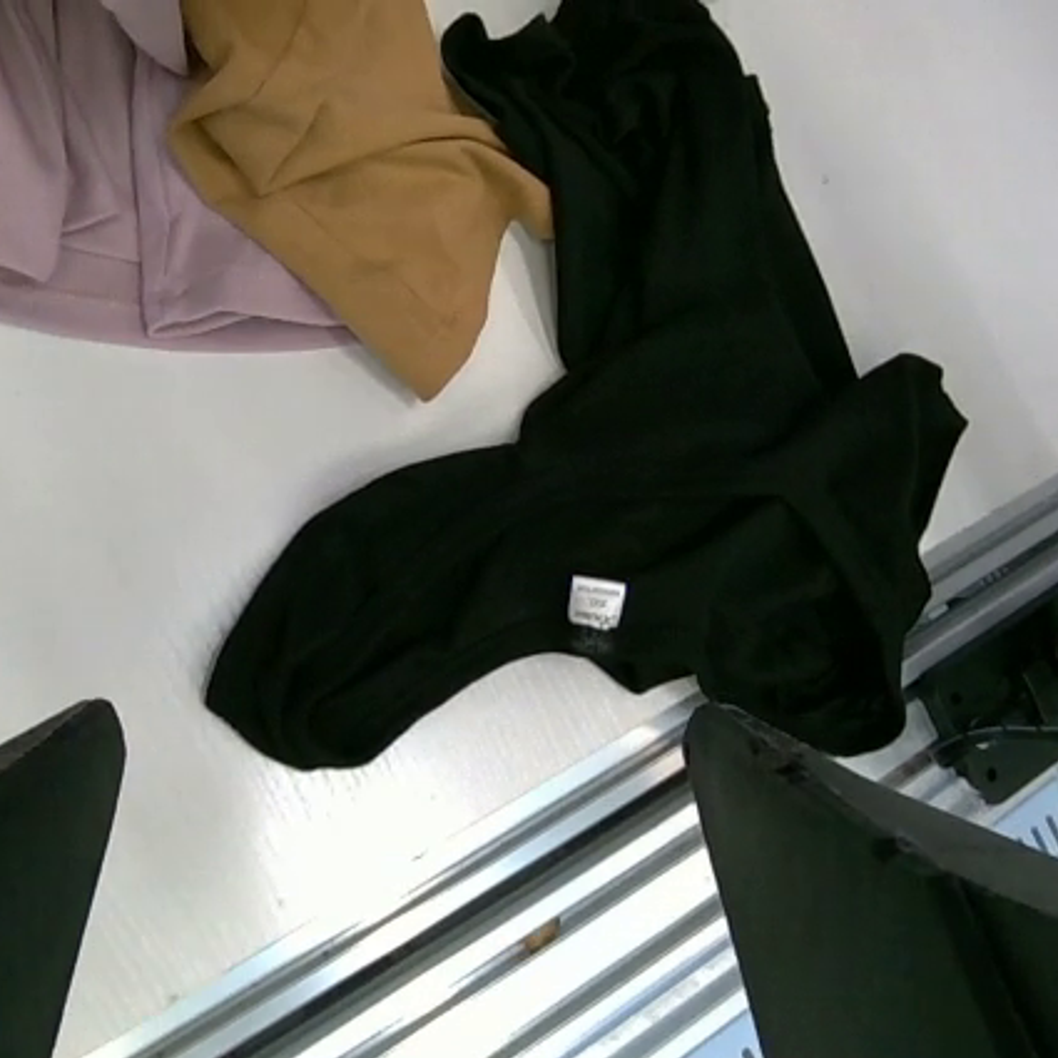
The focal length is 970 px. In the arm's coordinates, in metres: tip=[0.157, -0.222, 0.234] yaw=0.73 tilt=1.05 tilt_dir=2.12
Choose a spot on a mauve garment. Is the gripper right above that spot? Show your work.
Mauve garment: pixel (3, 155)
Spot straight below the gripper: (236, 747)
Error right in the picture ≈ -0.092 m
Error up in the picture ≈ 0.199 m
Picture right, in the arm's axes = (cos(yaw), sin(yaw)) = (cos(0.73), sin(0.73)) = (0.745, 0.667)
Picture up, in the arm's axes = (-sin(yaw), cos(yaw)) = (-0.667, 0.745)
Move = error right * picture right + error up * picture up = -0.092 * (0.745, 0.667) + 0.199 * (-0.667, 0.745) = (-0.201, 0.087) m
Target = tip + move = (0.157, -0.222) + (-0.201, 0.087) = (-0.044, -0.135) m
Distance to move = sqrt((-0.201)^2 + 0.087^2) = 0.219 m
Lined up (within 0.02 m)? 0.219 >= 0.02, so no
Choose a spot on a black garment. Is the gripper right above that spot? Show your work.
Black garment: pixel (710, 461)
Spot straight below the gripper: (236, 747)
Error right in the picture ≈ 0.176 m
Error up in the picture ≈ 0.115 m
Picture right, in the arm's axes = (cos(yaw), sin(yaw)) = (cos(0.73), sin(0.73)) = (0.745, 0.667)
Picture up, in the arm's axes = (-sin(yaw), cos(yaw)) = (-0.667, 0.745)
Move = error right * picture right + error up * picture up = 0.176 * (0.745, 0.667) + 0.115 * (-0.667, 0.745) = (0.054, 0.203) m
Target = tip + move = (0.157, -0.222) + (0.054, 0.203) = (0.211, -0.019) m
Distance to move = sqrt(0.054^2 + 0.203^2) = 0.210 m
Lined up (within 0.02 m)? 0.210 >= 0.02, so no
